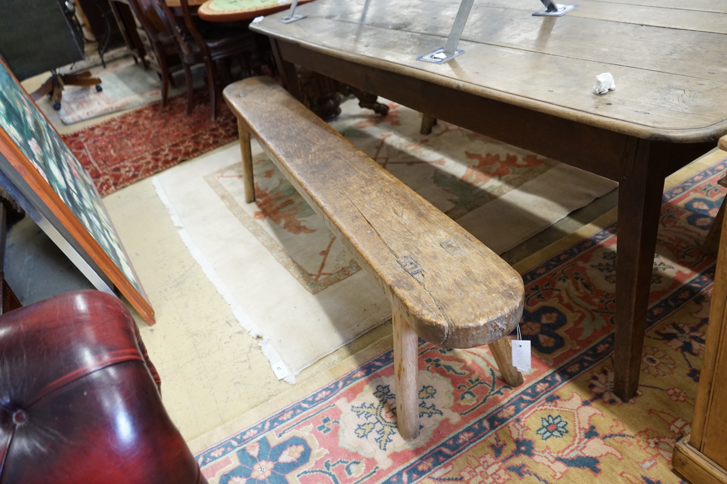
### Quick one: point (493, 276) or the rug fringe, which is farther out from the camera?
the rug fringe

### For this image, determine the depth of the bench leg at (406, 377). Give it in m. Roughly is fine.
approximately 1.5 meters

### How much distance lies between the rug fringe at (225, 291) and the bench leg at (406, 377), point to point (m)? Roughly is fine.
approximately 1.0 meters

### depth of point (81, 245)
Give it in m. Roughly is fine.
approximately 1.9 meters

